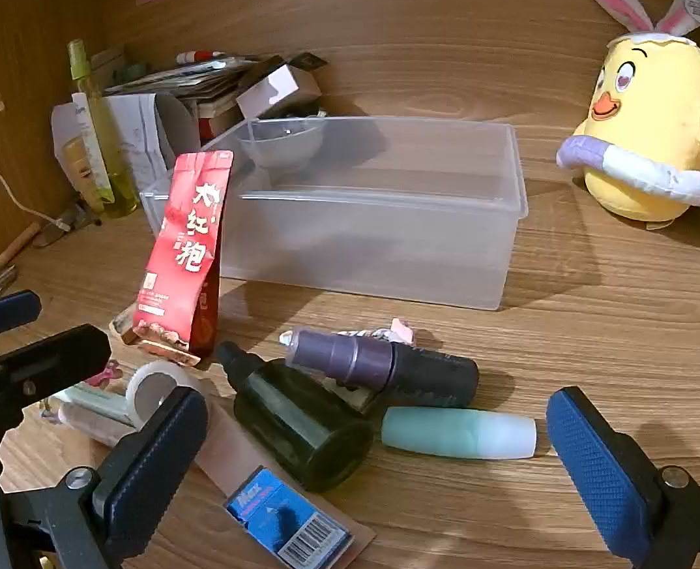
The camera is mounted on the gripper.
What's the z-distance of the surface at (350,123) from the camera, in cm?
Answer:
34.6 cm
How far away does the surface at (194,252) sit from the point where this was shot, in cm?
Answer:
23.7 cm
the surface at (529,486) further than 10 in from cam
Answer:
No
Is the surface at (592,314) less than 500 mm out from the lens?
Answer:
Yes
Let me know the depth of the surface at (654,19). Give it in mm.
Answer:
239 mm
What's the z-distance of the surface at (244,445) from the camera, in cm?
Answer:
17.0 cm
